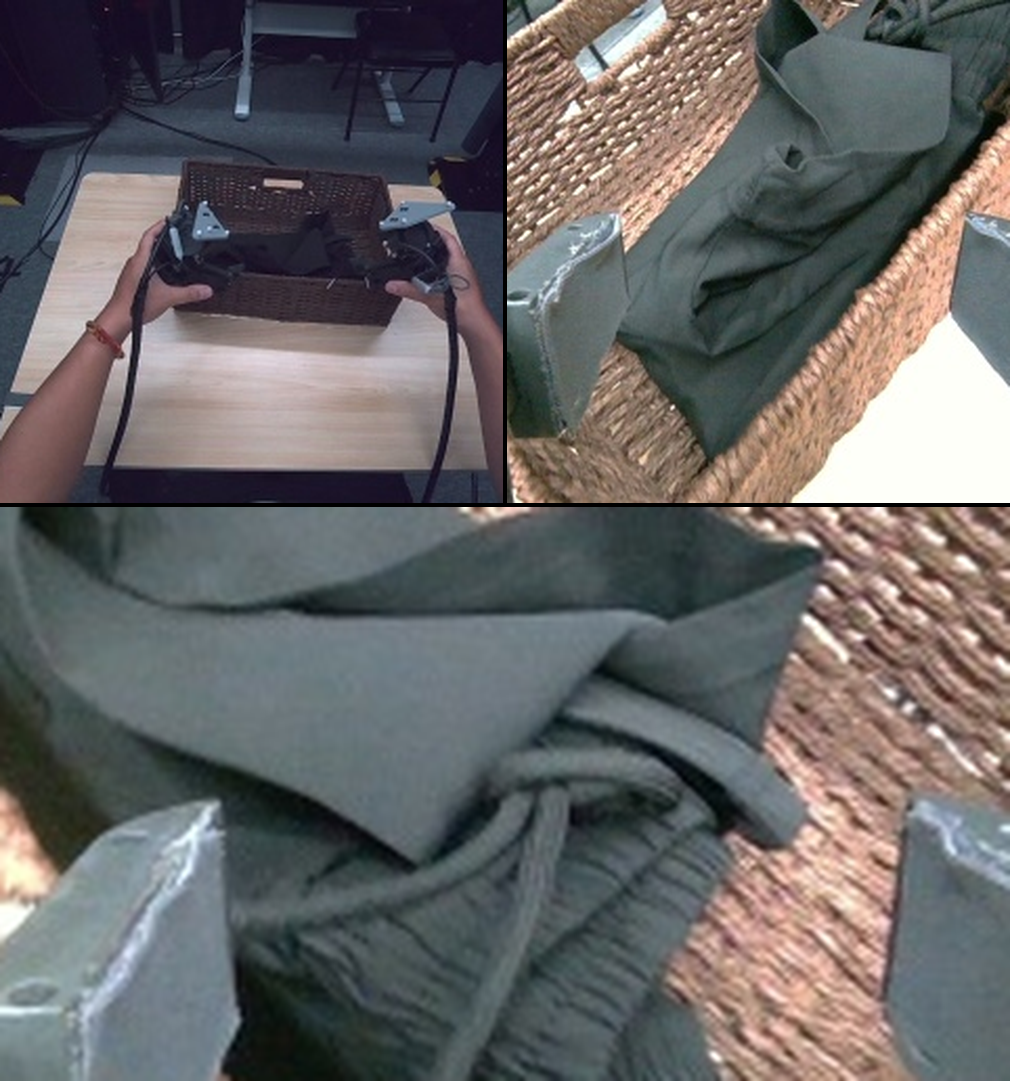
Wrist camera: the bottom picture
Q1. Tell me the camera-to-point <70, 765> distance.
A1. Approximately 21.2 centimeters.

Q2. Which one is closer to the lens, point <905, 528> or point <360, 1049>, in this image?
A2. Point <360, 1049>.

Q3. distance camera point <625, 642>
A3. Approximately 23.4 centimeters.

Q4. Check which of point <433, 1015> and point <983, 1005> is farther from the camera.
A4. Point <433, 1015>.

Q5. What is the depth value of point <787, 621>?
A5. Approximately 24.9 centimeters.

